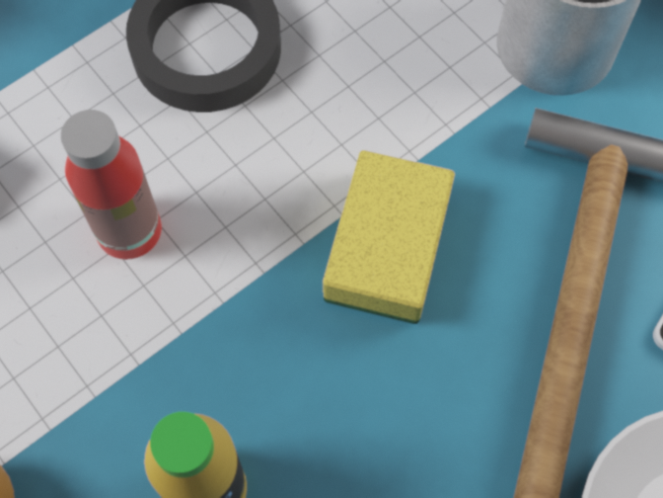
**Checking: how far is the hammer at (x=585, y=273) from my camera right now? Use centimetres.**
65.3 cm

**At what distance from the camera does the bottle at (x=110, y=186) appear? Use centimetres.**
59.7 cm

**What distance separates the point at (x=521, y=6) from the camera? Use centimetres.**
67.7 cm

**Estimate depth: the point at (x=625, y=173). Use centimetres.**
68.7 cm

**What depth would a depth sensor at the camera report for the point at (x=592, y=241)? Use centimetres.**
66.1 cm

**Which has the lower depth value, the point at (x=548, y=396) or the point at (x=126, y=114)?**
The point at (x=548, y=396)

